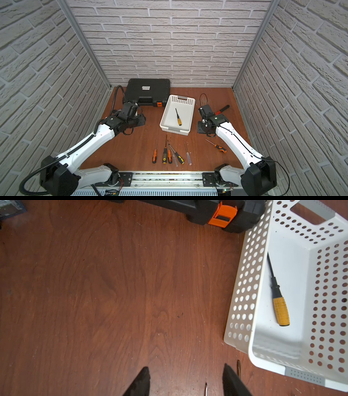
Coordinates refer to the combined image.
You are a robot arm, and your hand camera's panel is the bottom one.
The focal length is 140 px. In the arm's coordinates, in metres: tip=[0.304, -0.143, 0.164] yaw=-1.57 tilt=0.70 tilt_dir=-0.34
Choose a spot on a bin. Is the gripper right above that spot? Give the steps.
Bin: pixel (247, 281)
Going straight down, the gripper lands at: (161, 339)
Offset right in the image ≈ 0.139 m
Offset up in the image ≈ 0.089 m
Image right, in the arm's axes = (cos(yaw), sin(yaw)) = (cos(-1.57), sin(-1.57)) = (0.001, -1.000)
Image up, in the arm's axes = (-sin(yaw), cos(yaw)) = (1.000, 0.001)
Move = offset right × image right + offset up × image up = 0.139 × (0.001, -1.000) + 0.089 × (1.000, 0.001) = (0.089, -0.139) m
Goal = tip + move = (0.304, -0.143) + (0.089, -0.139) = (0.393, -0.282) m
Distance to move = √(0.089² + (-0.139)²) = 0.165 m
Lined up (within 0.02 m)? 0.165 ≥ 0.02, so no
